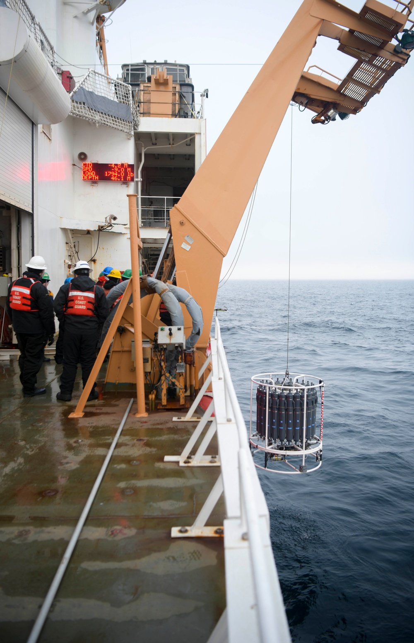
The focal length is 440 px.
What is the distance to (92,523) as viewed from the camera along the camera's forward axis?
119 inches

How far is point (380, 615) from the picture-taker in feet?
14.5

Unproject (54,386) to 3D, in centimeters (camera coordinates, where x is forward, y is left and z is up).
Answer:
(680, 238, -101)

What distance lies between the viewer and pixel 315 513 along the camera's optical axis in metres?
6.30

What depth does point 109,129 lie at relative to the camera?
13.3 metres

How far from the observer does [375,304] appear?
59.0 metres

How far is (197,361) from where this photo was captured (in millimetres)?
6555

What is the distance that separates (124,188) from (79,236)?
200cm

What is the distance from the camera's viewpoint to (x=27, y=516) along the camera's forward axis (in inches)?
123

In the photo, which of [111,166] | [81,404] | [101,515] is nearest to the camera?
[101,515]

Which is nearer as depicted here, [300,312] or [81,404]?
[81,404]

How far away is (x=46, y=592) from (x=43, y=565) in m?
0.24

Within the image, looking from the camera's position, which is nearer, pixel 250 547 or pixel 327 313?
pixel 250 547

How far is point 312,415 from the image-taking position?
19.5 feet

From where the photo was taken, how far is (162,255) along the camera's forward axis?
26.6 feet

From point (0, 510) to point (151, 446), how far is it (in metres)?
1.54

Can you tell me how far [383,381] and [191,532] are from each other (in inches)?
533

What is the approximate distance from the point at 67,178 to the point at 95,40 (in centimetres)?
553

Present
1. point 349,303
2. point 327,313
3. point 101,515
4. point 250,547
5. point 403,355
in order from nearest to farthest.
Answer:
point 250,547
point 101,515
point 403,355
point 327,313
point 349,303

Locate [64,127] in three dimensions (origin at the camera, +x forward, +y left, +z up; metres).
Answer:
(12.51, 4.08, 5.55)

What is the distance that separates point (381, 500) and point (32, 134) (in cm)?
1033

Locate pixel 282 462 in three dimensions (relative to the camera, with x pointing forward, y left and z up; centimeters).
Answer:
(814, -140, -264)

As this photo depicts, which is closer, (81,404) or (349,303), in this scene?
(81,404)
